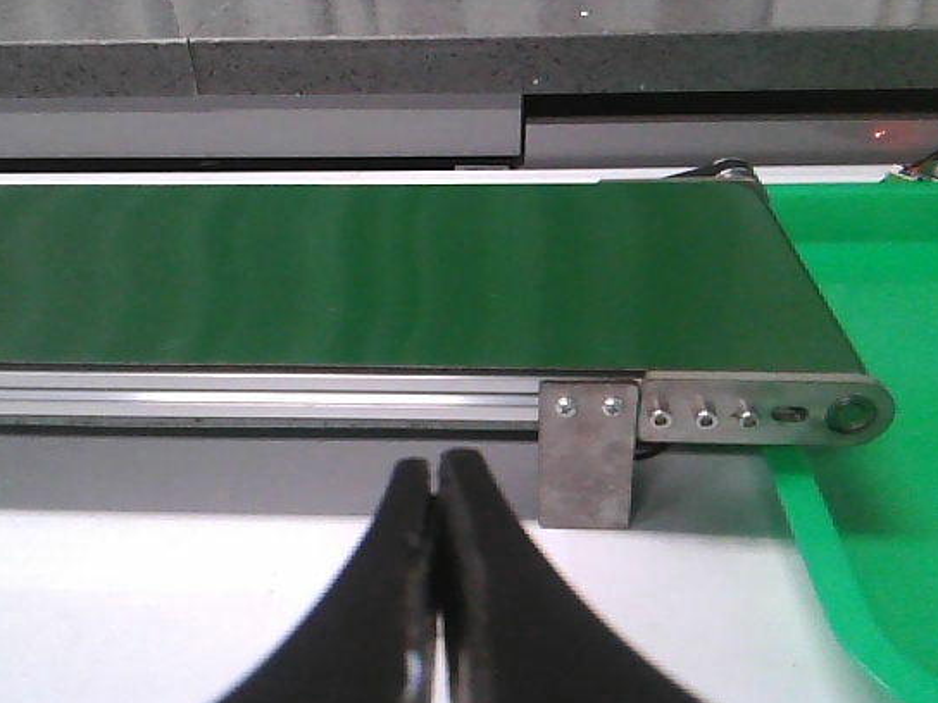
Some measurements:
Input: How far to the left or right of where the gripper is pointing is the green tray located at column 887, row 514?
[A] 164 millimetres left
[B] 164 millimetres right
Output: B
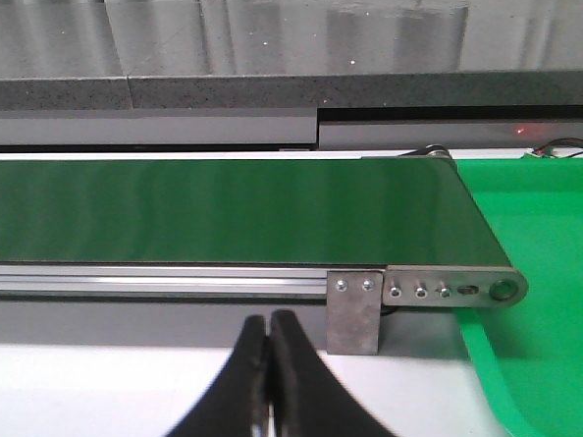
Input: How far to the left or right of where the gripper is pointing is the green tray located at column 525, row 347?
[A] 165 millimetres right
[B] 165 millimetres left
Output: A
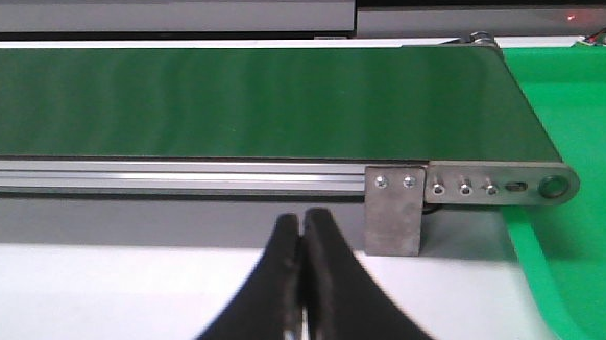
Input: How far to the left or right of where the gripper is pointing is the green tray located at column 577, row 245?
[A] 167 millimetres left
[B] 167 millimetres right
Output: B
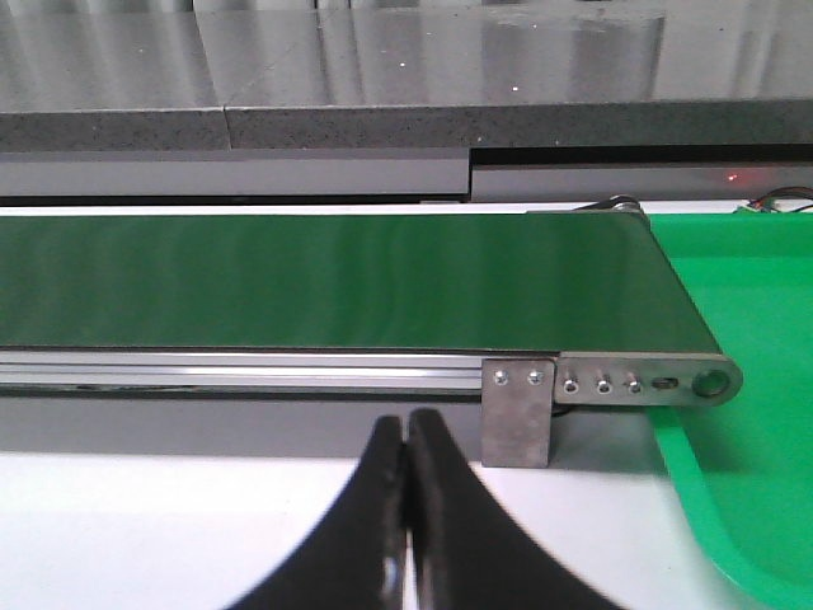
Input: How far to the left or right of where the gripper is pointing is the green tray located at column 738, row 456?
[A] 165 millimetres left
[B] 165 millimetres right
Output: B
